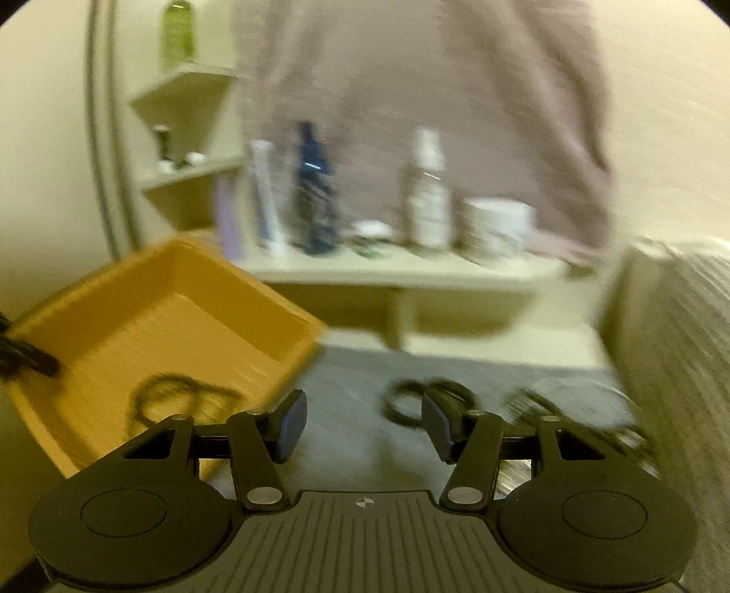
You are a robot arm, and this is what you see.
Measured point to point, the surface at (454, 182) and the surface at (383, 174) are 7.7 cm apart.
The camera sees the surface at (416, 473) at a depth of 22.5 cm.
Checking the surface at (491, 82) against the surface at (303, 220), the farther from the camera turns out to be the surface at (303, 220).
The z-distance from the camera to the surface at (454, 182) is 33.0 cm.
